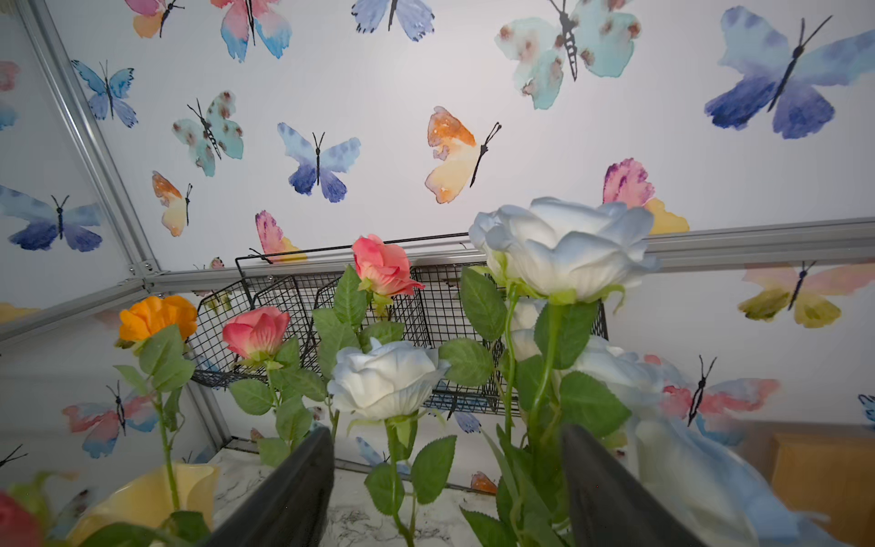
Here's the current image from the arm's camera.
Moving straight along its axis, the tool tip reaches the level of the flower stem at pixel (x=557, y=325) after 82 mm.
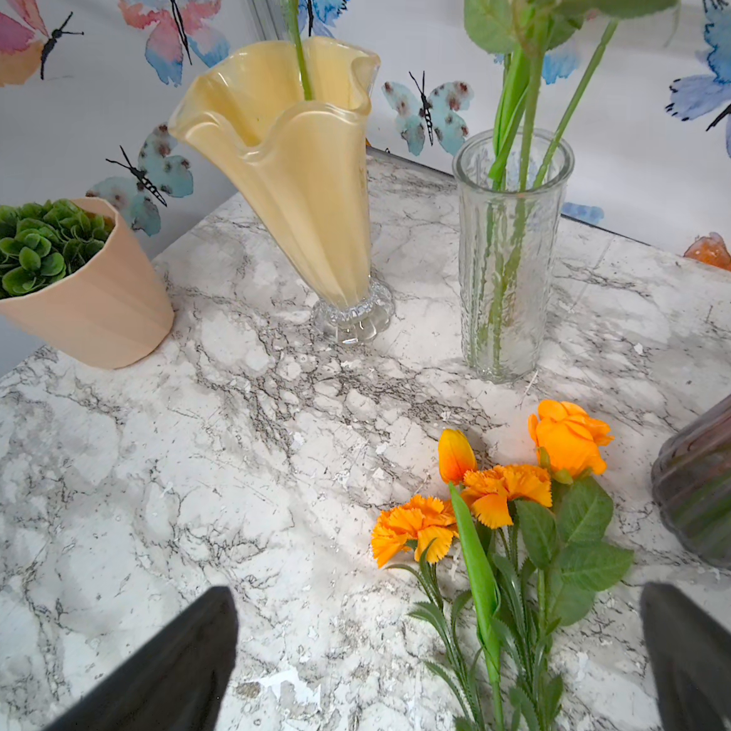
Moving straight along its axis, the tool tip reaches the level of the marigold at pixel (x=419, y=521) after 167 mm.
